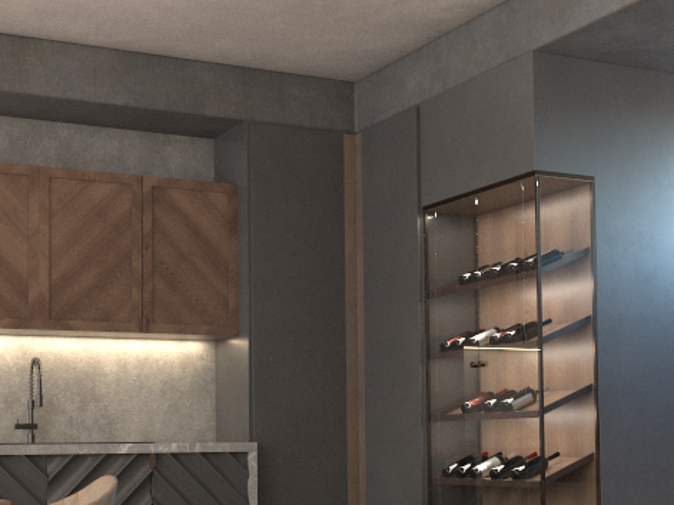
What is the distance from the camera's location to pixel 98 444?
252 inches

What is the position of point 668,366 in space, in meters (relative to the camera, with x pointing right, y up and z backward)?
(1.62, -0.56, -6.14)

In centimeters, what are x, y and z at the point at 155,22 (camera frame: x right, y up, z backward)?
(-91, 114, -647)

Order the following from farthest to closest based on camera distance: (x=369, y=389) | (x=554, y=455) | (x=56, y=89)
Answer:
(x=369, y=389)
(x=56, y=89)
(x=554, y=455)

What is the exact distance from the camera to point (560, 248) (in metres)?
5.92

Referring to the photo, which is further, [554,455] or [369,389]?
[369,389]

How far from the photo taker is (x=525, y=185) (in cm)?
599

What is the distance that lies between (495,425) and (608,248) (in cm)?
100

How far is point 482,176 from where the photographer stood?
6.29 metres

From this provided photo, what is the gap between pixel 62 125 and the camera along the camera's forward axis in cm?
718

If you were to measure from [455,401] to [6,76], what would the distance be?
2.83 metres

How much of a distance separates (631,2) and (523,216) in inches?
43.7

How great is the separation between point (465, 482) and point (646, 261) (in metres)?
1.40

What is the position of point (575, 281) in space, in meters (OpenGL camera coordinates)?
(1.12, -0.14, -5.94)

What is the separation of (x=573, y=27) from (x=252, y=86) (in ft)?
6.99

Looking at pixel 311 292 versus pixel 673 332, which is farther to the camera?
pixel 311 292

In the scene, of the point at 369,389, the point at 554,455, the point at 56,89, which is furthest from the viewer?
the point at 369,389

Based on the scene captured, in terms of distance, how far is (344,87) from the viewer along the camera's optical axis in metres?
7.50

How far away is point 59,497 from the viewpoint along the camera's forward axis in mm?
6291

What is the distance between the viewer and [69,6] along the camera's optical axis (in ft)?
20.4

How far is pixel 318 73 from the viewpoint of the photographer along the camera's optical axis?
7.37 meters

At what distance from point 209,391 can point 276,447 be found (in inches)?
25.0

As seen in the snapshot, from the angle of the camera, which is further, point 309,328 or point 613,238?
point 309,328
